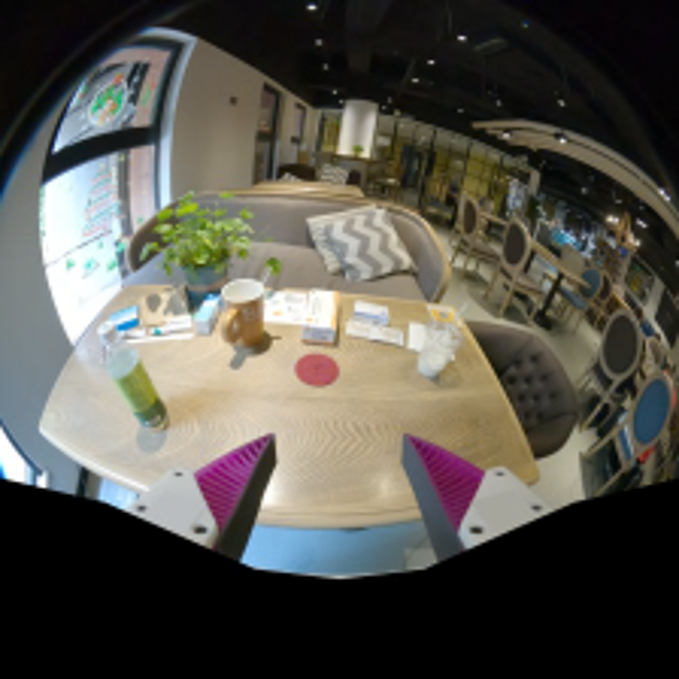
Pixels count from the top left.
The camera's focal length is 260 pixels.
The red coaster at 316,371 lies at a distance from the white container at 434,350 of about 25.4 centimeters.
The depth of the round wooden table at 304,425 is 44.1 centimeters.
In camera coordinates, the white container at 434,350 has a depth of 54.0 centimeters.
Relative to the camera, the red coaster at 316,371 sits at a depth of 54.5 centimeters.
Going straight from the cup at 244,304 to the round wooden table at 304,425 covers 25.3 centimeters.
